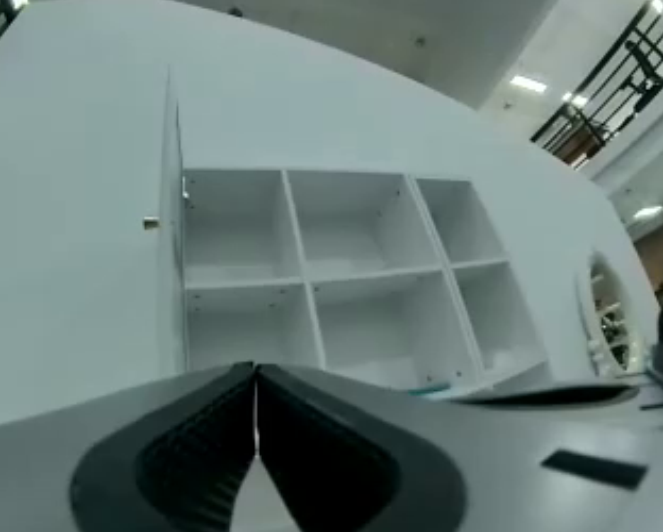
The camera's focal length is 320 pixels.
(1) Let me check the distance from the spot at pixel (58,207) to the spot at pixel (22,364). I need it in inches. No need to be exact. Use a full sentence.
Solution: The straight-line distance between the spot at pixel (58,207) and the spot at pixel (22,364) is 19 in.
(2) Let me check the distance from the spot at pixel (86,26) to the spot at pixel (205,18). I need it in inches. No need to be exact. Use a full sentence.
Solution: The straight-line distance between the spot at pixel (86,26) and the spot at pixel (205,18) is 29 in.
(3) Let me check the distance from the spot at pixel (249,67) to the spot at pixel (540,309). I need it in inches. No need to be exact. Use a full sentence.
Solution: The straight-line distance between the spot at pixel (249,67) and the spot at pixel (540,309) is 67 in.
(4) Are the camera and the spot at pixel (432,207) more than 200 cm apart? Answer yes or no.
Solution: No.
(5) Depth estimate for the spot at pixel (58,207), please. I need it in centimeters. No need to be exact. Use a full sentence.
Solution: The distance from the camera to the spot at pixel (58,207) is 76 cm.
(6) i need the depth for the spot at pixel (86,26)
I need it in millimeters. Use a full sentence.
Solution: The distance from the camera to the spot at pixel (86,26) is 1129 mm.
